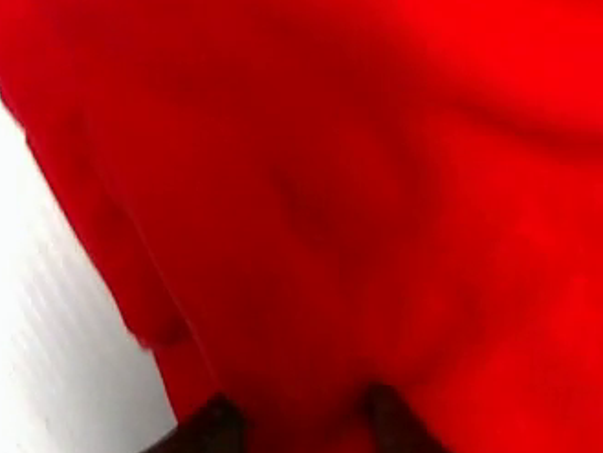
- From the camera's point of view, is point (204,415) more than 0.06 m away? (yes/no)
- Yes
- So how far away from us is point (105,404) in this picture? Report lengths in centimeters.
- ~16.2 cm
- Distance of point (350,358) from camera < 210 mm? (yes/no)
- Yes
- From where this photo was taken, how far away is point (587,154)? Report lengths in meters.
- ~0.132 m
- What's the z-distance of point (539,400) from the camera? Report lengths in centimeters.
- ~14.1 cm
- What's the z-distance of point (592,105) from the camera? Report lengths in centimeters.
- ~12.7 cm
